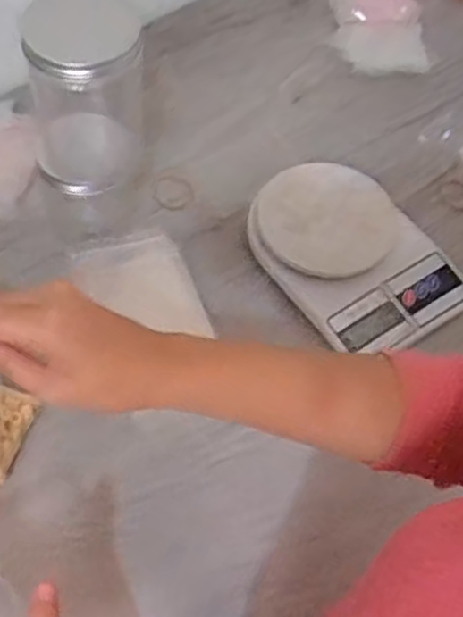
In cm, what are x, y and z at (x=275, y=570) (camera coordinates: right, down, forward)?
(3.5, 22.0, 55.1)

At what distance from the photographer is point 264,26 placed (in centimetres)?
89.0

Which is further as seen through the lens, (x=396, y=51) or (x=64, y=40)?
(x=396, y=51)

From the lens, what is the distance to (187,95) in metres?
0.823

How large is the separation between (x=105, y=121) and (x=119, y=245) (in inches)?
4.66

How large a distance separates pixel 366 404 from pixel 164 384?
0.118 meters

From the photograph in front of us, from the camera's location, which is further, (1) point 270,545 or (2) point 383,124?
(2) point 383,124

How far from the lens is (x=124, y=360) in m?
0.351

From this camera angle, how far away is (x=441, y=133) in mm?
823

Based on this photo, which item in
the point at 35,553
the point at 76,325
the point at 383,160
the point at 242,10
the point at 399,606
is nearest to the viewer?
the point at 399,606

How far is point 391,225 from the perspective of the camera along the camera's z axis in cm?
72.7

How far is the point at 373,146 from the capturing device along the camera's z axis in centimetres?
81.6

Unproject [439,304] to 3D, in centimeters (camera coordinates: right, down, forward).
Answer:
(20.0, 0.0, 70.4)

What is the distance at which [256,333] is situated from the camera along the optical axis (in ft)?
2.187

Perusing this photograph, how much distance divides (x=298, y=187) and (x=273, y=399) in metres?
0.373

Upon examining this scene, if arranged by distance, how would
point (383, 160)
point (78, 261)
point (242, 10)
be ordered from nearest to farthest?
1. point (78, 261)
2. point (383, 160)
3. point (242, 10)

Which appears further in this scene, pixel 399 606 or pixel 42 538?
pixel 42 538

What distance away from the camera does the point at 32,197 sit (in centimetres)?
69.3

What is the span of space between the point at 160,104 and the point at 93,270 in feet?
0.812

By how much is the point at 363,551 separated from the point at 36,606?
309 mm

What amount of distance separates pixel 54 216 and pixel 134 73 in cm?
20.2

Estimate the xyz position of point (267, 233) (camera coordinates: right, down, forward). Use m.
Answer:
(0.031, -0.070, 0.687)

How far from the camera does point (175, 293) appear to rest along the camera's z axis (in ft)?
2.190
